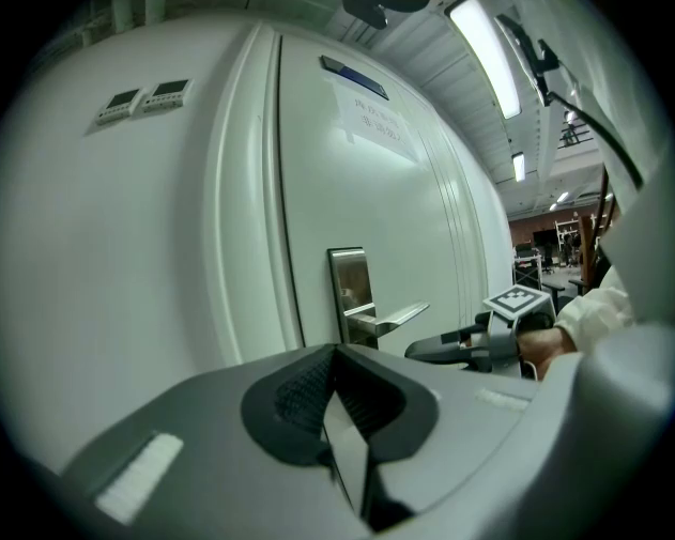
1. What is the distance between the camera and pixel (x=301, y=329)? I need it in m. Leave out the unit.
0.215
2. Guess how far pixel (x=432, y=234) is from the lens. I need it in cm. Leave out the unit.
42.4
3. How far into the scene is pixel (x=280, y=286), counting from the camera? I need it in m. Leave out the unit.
0.207
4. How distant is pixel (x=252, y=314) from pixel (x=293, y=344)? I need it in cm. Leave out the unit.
7.1
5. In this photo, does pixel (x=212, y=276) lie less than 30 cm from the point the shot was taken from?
Yes.
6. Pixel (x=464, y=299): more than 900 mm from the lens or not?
No.
